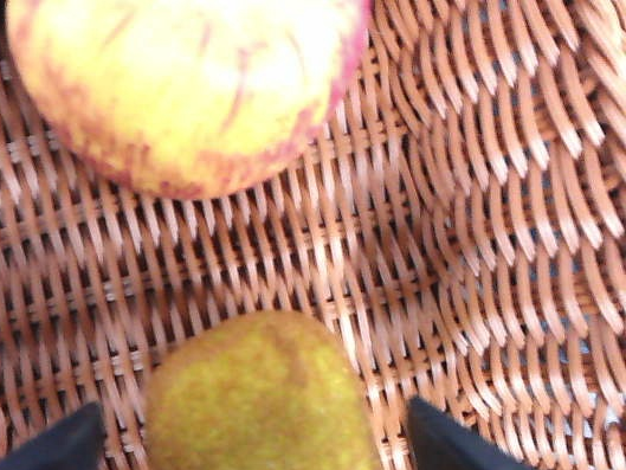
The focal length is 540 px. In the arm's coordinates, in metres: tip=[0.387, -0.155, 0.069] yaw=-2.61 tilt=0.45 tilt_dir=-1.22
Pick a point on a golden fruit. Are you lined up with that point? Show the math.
Golden fruit: at (266, 437)
Going straight down, the gripper lands at: (260, 414)
Offset right in the image ~ 0.000 m
Offset up in the image ~ -0.001 m
Image right, in the arm's axes = (cos(yaw), sin(yaw)) = (cos(-2.61), sin(-2.61)) = (-0.862, -0.507)
Image up, in the arm's axes = (-sin(yaw), cos(yaw)) = (0.507, -0.862)
Move = offset right * image right + offset up * image up = 0.000 * (-0.862, -0.507) + (-0.001) * (0.507, -0.862) = (-0.001, 0.001) m
New position = tip + move = (0.387, -0.155) + (-0.001, 0.001) = (0.386, -0.154) m
Distance to move = sqrt((-0.001)**2 + 0.001**2) = 0.001 m
Lined up (within 0.02 m)? 0.001 < 0.02, so yes
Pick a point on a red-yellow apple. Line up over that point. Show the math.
Red-yellow apple: at (189, 83)
Going straight down, the gripper lands at: (260, 414)
Offset right in the image ~ -0.015 m
Offset up in the image ~ 0.060 m
Image right, in the arm's axes = (cos(yaw), sin(yaw)) = (cos(-2.61), sin(-2.61)) = (-0.862, -0.507)
Image up, in the arm's axes = (-sin(yaw), cos(yaw)) = (0.507, -0.862)
Move = offset right * image right + offset up * image up = -0.015 * (-0.862, -0.507) + 0.060 * (0.507, -0.862) = (0.043, -0.044) m
New position = tip + move = (0.387, -0.155) + (0.043, -0.044) = (0.430, -0.199) m
Distance to move = sqrt(0.043**2 + (-0.044)**2) = 0.062 m
Already lined up (within 0.02 m)? 0.062 >= 0.02, so no
